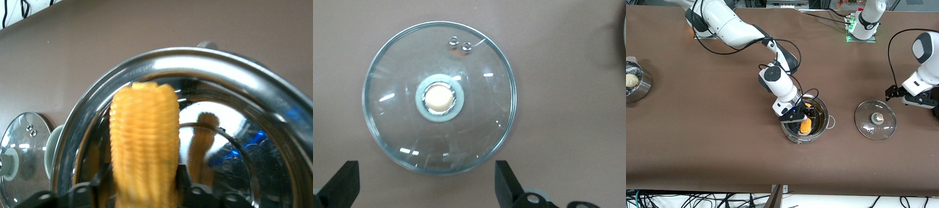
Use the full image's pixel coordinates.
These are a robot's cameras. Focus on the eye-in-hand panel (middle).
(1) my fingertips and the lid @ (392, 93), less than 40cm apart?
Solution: Yes
